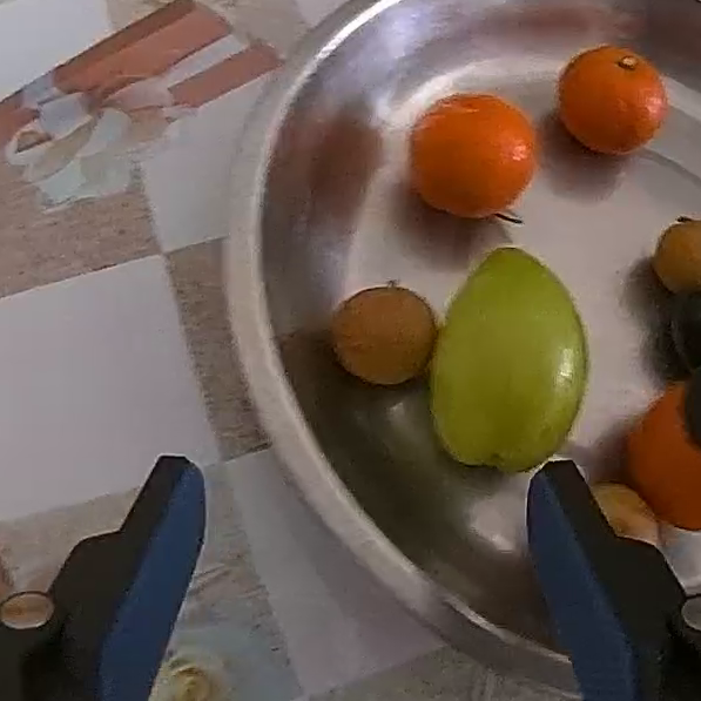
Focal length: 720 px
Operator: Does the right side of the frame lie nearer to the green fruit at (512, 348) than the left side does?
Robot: yes
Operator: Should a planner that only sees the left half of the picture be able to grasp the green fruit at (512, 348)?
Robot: no
